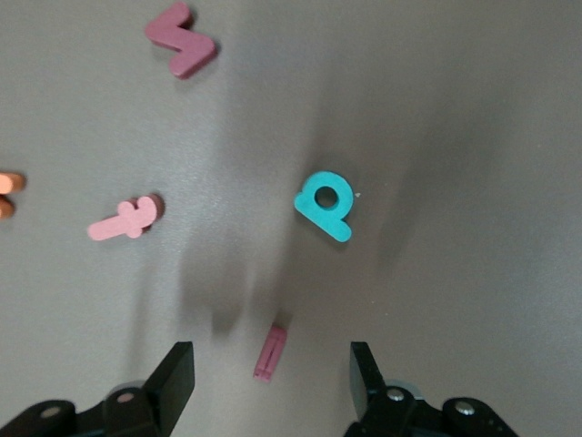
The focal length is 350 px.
**Question:** Is the left half of the image free of the pink t-like letter near [125, 219]?
**Answer:** no

**Question:** Was the camera aimed too far left to have the pink t-like letter near [125, 219] centred?
**Answer:** no

